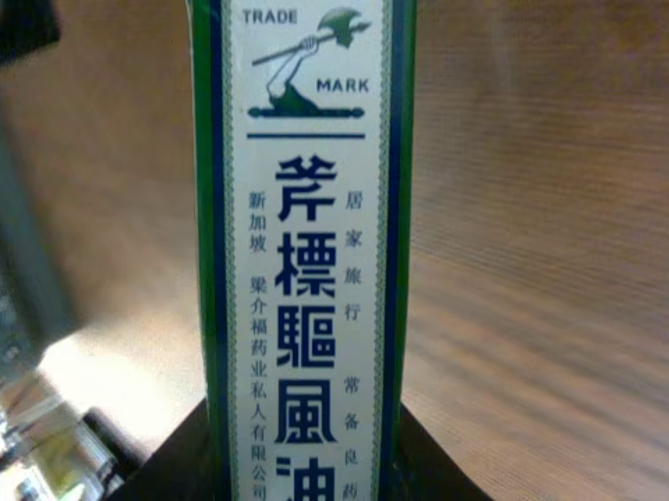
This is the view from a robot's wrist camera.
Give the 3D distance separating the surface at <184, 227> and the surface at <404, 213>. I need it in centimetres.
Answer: About 17.1cm
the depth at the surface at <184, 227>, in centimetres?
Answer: About 21.2cm
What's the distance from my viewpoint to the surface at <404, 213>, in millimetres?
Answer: About 63mm
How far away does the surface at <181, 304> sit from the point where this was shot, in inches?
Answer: About 9.8in
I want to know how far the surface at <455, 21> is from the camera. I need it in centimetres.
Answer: About 10.1cm
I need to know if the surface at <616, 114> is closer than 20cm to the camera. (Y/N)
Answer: Y
